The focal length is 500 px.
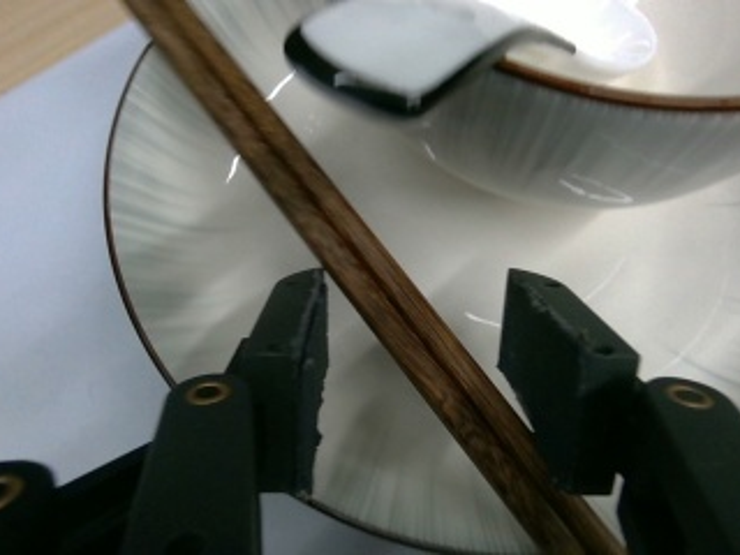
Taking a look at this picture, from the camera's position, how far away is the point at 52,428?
0.124 meters

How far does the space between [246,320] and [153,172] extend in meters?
0.043

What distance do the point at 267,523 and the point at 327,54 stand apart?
0.105m

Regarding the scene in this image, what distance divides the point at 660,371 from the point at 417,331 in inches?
2.71

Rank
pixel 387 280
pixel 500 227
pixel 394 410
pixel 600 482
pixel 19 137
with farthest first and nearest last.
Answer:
pixel 19 137 → pixel 500 227 → pixel 394 410 → pixel 387 280 → pixel 600 482

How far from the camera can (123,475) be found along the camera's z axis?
0.062 meters

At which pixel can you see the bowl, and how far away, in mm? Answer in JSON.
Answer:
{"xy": [623, 139], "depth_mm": 74}

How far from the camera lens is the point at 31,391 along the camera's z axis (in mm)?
127

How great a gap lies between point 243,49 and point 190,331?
0.084 metres

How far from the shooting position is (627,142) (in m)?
0.075

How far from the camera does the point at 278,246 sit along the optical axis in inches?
5.28

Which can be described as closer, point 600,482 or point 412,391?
point 600,482

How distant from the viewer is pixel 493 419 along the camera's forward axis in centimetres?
8.3

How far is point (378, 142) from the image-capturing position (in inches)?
5.76

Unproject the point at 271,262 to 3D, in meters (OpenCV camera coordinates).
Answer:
(-0.026, -0.004, 0.132)

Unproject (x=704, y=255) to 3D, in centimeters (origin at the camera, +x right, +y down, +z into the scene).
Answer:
(8.7, -0.6, 12.9)

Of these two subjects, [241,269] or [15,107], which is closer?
[241,269]

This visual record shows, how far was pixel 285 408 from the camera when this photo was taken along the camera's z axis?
68mm

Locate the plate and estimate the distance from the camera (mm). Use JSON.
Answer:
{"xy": [204, 232], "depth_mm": 129}

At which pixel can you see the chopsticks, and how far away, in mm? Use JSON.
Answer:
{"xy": [345, 248], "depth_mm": 94}
